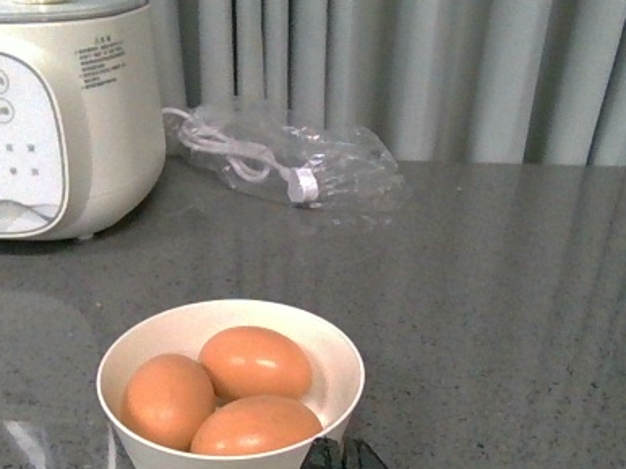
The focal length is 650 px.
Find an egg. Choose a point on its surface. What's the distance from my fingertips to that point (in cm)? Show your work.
Where the fingertips would meet: pixel (321, 457), depth ≈ 10.0 cm
Egg: pixel (257, 424), depth ≈ 26.1 cm
Forward = object depth - fingertip depth = 26.1 - 10.0 = 16.1 cm
Right of the fingertips ≈ -1.3 cm
Down from the fingertips ≈ 2.3 cm
Total distance = sqrt(forward^2 + right^2 + down^2) = sqrt(16.1^2 + (-1.3)^2 + 2.3^2) = 16.3 cm
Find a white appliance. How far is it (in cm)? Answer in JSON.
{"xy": [4, 80], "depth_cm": 41.2}
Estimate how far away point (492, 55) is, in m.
0.664
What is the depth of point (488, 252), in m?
0.507
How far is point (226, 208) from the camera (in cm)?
58.4
